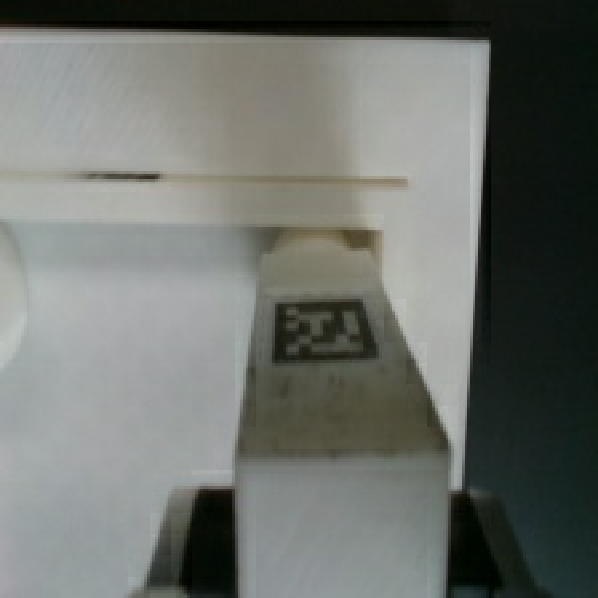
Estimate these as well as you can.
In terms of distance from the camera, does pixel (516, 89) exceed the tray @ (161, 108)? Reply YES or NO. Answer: YES.
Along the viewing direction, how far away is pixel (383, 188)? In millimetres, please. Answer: About 116 millimetres.
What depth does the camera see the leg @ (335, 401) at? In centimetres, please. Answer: About 6.6 centimetres.
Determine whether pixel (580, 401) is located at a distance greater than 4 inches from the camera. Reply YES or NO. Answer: YES.
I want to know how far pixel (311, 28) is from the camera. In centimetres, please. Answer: About 13.4 centimetres.
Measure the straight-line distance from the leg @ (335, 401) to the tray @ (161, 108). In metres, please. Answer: About 0.073 metres.
